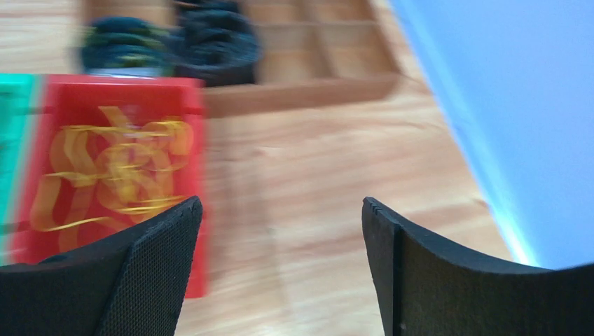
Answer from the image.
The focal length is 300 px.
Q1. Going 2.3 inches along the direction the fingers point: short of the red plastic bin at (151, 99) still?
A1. yes

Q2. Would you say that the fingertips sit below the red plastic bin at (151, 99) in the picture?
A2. yes

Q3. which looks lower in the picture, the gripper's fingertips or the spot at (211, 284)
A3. the spot at (211, 284)

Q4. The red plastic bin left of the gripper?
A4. yes

